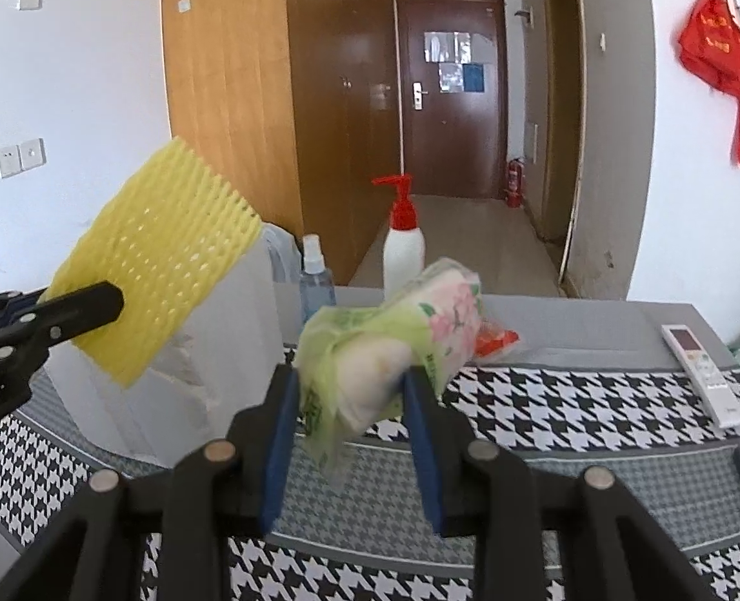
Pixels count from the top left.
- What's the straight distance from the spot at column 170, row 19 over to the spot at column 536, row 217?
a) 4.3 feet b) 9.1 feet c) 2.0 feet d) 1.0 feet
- b)
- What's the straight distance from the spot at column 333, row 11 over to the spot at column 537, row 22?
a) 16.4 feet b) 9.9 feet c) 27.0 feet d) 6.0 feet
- d)
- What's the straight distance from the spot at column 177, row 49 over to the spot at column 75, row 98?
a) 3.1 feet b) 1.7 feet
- b)
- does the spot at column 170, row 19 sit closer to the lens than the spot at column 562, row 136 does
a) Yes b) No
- a)
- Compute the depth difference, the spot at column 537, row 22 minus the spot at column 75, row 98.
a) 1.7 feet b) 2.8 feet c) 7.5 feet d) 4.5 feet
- d)
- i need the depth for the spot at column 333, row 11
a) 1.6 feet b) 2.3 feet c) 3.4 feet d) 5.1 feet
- d)
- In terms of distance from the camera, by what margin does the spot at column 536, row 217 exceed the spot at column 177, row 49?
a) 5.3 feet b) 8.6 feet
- a)
